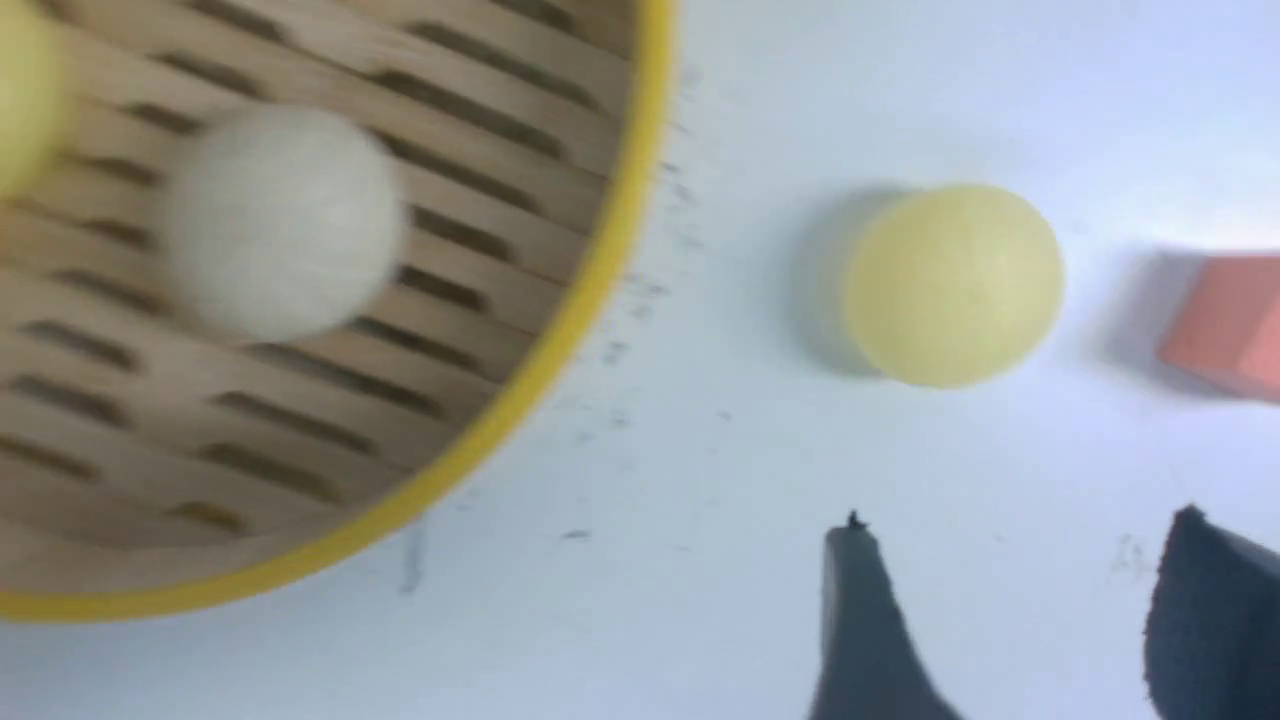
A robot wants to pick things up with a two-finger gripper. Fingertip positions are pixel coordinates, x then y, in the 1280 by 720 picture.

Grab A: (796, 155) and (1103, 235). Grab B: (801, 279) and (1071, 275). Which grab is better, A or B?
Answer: B

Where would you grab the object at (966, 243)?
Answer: [[928, 422], [943, 146]]

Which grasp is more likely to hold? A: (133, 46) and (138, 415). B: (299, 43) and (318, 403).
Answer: B

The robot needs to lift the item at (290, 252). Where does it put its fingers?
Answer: [[250, 387], [341, 73]]

